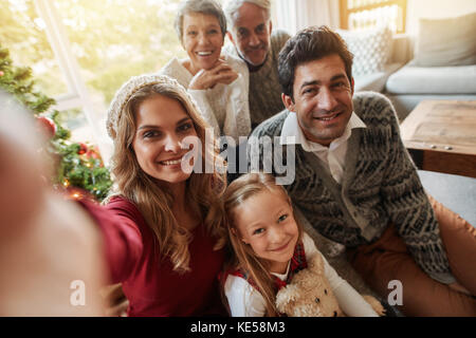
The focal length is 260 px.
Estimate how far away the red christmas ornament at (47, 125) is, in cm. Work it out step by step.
Opposite edges: (37, 115), (53, 137)
Physical size ≈ 11.4 cm
Size in pixels = √((53 − 37)² + (137 − 115)²) = 27 px
Distance = focal length × physical size / size in pixels = 260 × 11.4 / 27 = 109.8 cm
